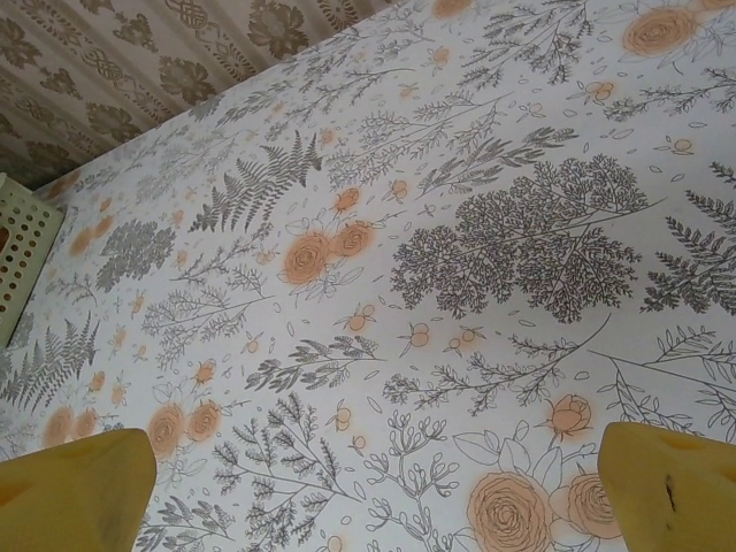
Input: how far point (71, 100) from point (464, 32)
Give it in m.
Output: 0.508
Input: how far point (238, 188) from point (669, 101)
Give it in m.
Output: 0.350
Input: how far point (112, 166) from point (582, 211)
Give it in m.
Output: 0.592
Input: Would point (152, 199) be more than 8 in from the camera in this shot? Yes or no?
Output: yes
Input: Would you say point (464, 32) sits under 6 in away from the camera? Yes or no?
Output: no
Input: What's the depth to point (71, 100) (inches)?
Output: 22.6
